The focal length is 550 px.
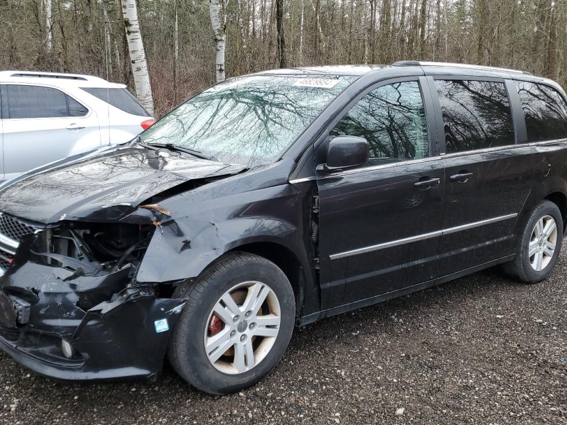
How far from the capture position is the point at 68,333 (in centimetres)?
260

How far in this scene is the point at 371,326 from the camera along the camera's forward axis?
4.05m

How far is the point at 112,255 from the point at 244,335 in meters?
0.83

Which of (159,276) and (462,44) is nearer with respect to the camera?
(159,276)

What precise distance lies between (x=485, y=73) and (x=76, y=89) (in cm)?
515

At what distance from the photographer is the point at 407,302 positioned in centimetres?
454

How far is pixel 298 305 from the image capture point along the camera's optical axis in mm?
3365

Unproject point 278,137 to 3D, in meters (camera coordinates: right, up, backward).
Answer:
(-0.03, 0.46, -3.43)

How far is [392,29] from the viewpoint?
15029 mm

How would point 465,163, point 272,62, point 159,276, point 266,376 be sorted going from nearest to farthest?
point 159,276
point 266,376
point 465,163
point 272,62

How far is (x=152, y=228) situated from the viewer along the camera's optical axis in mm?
2779

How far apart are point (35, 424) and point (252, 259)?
1370 millimetres

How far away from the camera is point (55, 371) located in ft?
8.71

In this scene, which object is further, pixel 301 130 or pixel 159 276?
pixel 301 130

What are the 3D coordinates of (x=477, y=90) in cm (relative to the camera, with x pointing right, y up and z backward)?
(152, 95, -437)

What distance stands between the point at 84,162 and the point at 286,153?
1368 mm

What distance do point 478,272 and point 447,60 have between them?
14.9 m

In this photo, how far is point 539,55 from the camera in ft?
44.0

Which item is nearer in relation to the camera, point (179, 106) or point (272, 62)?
point (179, 106)

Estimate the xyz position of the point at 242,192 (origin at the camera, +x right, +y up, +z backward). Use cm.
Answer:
(-22, 11, -303)

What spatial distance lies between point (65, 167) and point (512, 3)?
648 inches

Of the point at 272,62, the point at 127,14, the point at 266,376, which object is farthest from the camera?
the point at 272,62

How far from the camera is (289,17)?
2487cm
